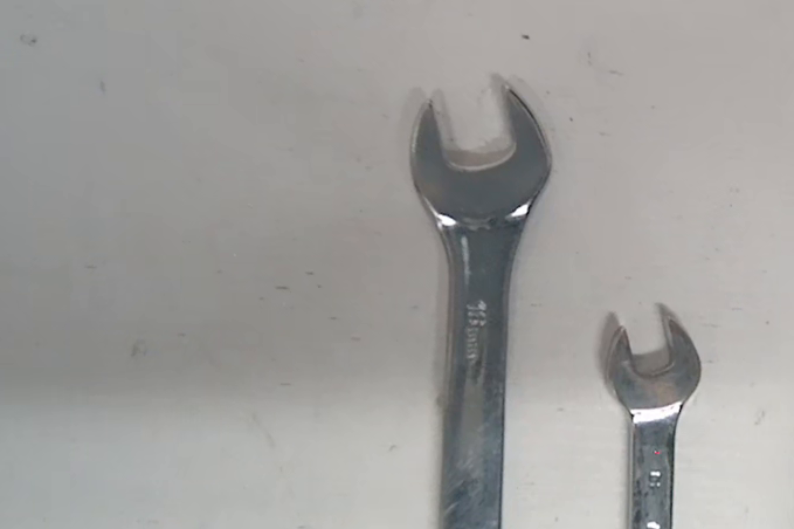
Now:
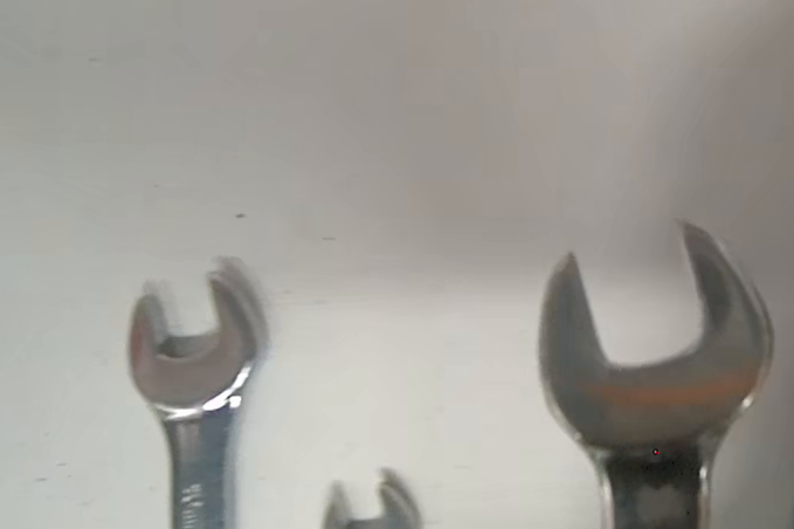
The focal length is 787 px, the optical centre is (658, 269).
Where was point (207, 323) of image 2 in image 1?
[493, 136]
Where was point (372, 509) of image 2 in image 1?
[652, 343]
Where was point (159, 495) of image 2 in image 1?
[425, 314]
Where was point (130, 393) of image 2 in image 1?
[406, 200]
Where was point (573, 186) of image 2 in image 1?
out of view
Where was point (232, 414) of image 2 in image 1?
[519, 233]
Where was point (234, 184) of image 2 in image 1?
[521, 5]
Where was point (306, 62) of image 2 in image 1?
out of view
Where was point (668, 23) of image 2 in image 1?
out of view
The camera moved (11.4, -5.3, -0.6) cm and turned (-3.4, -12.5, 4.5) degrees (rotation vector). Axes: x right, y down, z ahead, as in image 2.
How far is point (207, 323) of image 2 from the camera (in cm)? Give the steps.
In image 1: (493, 136)
Lens distortion: small
Without the rotation = (493, 136) rotated by (3.4, 12.5, -4.5) degrees = (654, 97)
Shift in x = 654 - 207 = 447 px
Pixels from centre = 654 - 658 = -4 px
Depth = (focal length * move right - pixels from centre * move ahead) / shift = (787 * 11.4 - (-4) * (-0.6)) / 447 = (8971.8 - 2.4) / 447 = 8969.4 / 447 = 20.1 cm
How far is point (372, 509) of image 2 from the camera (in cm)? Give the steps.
In image 1: (652, 343)
Lens distortion: small, but non-square pixels can throw off triangulation
Estimated depth ≈ 20.0 cm
